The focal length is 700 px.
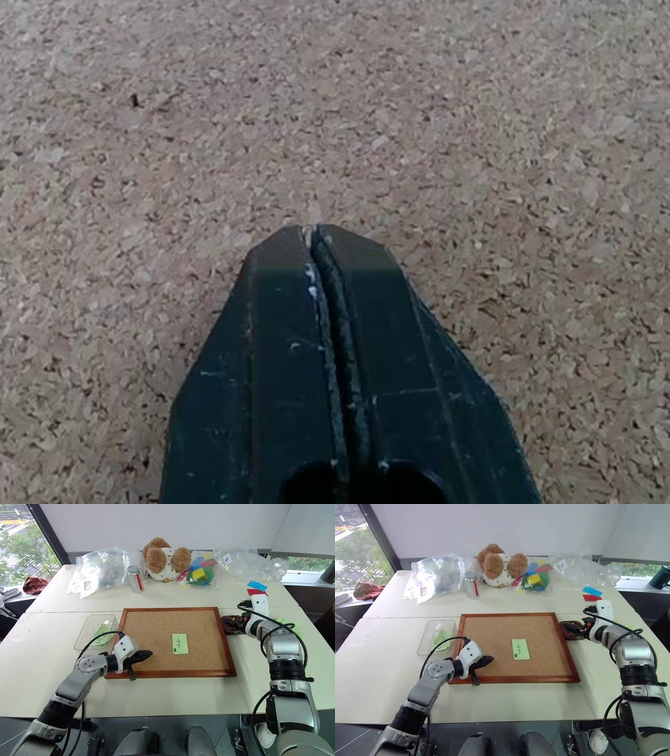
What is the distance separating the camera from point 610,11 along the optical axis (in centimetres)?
13.8

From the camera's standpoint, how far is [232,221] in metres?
0.111

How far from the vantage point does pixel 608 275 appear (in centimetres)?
10.9

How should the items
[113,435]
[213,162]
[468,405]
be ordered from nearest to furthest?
[468,405], [113,435], [213,162]

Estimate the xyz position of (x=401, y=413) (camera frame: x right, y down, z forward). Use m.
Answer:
(0.006, 0.014, 0.065)

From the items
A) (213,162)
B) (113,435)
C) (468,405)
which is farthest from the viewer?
(213,162)

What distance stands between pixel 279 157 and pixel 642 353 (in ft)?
0.199

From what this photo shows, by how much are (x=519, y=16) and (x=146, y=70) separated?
0.072 meters

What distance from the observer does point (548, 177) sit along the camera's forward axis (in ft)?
0.386

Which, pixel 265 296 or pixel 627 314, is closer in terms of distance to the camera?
pixel 265 296

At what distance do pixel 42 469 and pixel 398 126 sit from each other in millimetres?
77

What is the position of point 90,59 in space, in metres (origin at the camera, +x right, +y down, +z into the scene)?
(-0.047, -0.037, 0.128)

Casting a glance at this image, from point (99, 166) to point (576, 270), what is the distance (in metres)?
0.077

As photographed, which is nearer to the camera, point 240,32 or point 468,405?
point 468,405

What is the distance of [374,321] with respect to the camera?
7.7 centimetres

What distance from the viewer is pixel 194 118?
0.399 feet

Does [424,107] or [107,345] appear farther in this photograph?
[424,107]

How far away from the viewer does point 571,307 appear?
10.6 cm

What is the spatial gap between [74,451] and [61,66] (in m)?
0.074

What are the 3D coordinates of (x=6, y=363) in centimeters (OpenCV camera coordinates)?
(-4.7, 1.6, 9.7)

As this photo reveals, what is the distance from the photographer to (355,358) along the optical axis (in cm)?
7.1

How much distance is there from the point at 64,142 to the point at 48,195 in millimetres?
11

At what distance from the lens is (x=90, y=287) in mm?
104
